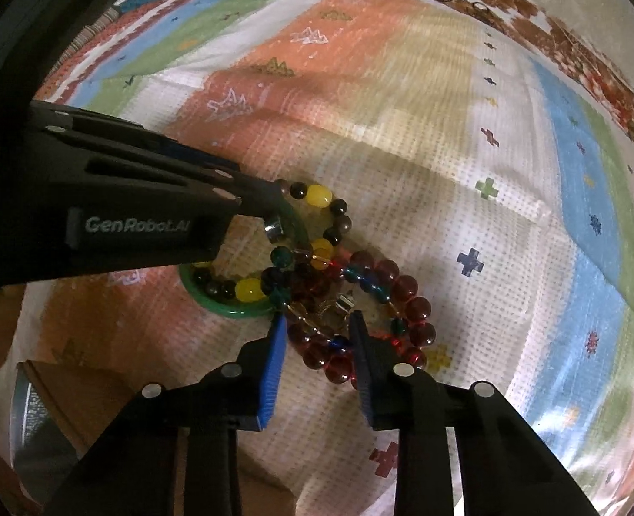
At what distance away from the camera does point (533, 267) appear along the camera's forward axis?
12.8 centimetres

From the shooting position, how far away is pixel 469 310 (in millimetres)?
125

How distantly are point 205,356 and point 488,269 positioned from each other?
16.2 centimetres

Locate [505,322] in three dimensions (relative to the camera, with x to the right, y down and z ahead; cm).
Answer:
(10.7, 3.6, 12.1)

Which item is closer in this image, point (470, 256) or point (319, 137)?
point (470, 256)

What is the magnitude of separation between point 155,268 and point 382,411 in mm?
138

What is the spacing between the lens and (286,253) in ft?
0.405

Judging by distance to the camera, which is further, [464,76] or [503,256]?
[464,76]

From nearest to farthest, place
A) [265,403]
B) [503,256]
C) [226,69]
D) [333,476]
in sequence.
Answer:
1. [265,403]
2. [333,476]
3. [503,256]
4. [226,69]

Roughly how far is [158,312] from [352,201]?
0.125 metres

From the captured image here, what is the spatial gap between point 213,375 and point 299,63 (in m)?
0.235

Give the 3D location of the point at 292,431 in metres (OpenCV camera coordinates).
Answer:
(-0.012, 0.086, 0.112)

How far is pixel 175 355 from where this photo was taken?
0.122 metres

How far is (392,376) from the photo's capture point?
0.076 metres

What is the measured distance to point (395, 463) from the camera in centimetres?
10.1

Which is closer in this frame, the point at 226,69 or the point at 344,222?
the point at 344,222

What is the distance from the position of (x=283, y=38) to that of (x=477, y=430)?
1.053 ft

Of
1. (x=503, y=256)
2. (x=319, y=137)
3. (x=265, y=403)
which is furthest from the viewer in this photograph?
(x=319, y=137)

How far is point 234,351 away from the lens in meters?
0.124

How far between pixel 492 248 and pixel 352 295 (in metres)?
0.089

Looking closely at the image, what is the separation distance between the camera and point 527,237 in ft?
0.437

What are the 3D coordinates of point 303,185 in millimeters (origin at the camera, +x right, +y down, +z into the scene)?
(-7, -39, 140)

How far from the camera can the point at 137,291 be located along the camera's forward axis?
13.1 centimetres
